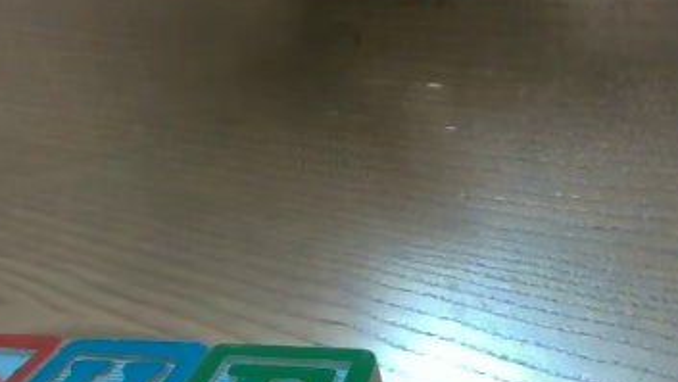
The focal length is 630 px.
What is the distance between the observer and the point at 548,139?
0.224 metres

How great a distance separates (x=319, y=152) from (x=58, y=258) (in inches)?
6.18

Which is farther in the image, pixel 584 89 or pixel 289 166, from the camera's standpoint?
pixel 289 166

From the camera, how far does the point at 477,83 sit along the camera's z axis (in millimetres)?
234

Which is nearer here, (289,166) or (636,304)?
(636,304)

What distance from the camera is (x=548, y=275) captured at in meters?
0.226

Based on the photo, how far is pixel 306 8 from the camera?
262 millimetres

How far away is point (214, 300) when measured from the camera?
289 mm

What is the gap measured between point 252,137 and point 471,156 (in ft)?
0.317

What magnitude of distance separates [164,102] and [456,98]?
0.447 ft

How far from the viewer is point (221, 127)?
0.282m

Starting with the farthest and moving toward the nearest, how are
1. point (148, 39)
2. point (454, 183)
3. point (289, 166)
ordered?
point (148, 39), point (289, 166), point (454, 183)

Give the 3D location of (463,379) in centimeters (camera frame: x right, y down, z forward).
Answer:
(5.0, 7.5, 24.2)

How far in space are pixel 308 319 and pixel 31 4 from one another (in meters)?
0.208

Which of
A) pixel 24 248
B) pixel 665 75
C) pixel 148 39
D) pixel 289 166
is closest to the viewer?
pixel 665 75

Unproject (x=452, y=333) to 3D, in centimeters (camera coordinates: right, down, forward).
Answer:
(4.5, 5.7, 24.3)

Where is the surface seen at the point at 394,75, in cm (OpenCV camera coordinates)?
(2.2, -4.5, 24.8)

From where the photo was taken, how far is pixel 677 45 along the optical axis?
20.5 centimetres

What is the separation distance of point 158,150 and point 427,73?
132 mm

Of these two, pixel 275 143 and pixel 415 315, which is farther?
pixel 275 143

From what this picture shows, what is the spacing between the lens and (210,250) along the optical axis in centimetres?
28.9

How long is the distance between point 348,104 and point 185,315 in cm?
12.7

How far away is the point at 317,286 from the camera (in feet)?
0.875
